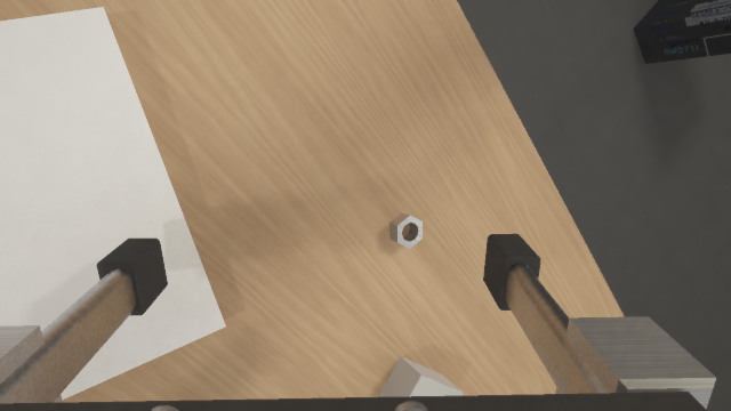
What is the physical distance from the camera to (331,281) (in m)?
0.18

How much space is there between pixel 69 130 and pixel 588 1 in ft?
5.04

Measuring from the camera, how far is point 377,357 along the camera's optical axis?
0.19 m

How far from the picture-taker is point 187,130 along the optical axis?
142mm

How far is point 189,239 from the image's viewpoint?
13.9 centimetres

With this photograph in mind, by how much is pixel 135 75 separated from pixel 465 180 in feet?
0.46

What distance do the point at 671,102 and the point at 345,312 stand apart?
1866mm

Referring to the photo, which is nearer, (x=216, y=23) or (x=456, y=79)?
(x=216, y=23)

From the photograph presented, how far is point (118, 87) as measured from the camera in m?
0.12

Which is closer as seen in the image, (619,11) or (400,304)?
(400,304)

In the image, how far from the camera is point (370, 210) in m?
0.18

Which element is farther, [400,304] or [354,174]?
[400,304]

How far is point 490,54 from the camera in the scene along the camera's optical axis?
1164 millimetres

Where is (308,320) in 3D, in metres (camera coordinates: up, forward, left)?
(-0.047, 0.174, 0.023)

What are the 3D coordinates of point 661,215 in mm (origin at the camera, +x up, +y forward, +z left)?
(-39, 1684, -1177)

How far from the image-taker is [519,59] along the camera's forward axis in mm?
1214

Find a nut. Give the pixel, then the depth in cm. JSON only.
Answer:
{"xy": [412, 232], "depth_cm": 18.7}

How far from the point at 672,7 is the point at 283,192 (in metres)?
1.70
